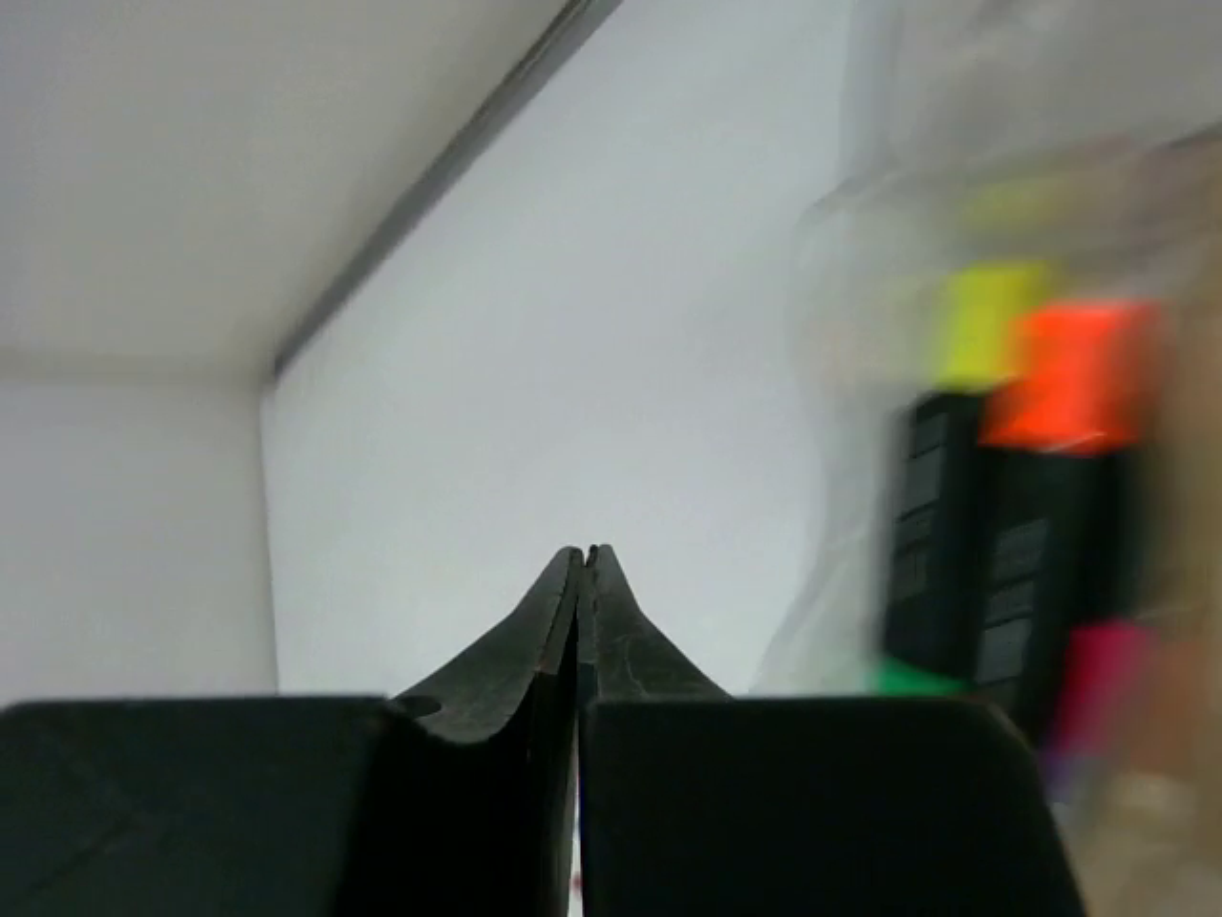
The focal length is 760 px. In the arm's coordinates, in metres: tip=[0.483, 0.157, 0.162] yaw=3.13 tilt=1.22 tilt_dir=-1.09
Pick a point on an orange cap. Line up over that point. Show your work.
Orange cap: pixel (1075, 400)
Going straight down, the gripper lands at: (940, 549)
Gap right in the image ≈ 0.053 m
Gap up in the image ≈ 0.035 m
Image right, in the arm's axes = (cos(yaw), sin(yaw)) = (cos(3.13), sin(3.13)) = (-1.000, 0.012)
Image up, in the arm's axes = (-sin(yaw), cos(yaw)) = (-0.012, -1.000)
Move = gap right × image right + gap up × image up = 0.053 × (-1.000, 0.012) + 0.035 × (-0.012, -1.000) = (-0.053, -0.034) m
Goal = tip + move = (0.483, 0.157) + (-0.053, -0.034) = (0.430, 0.123) m
Length of the move = √((-0.053)² + (-0.034)²) = 0.063 m
Lined up to begin with (within 0.02 m)? 0.063 ≥ 0.02, so no
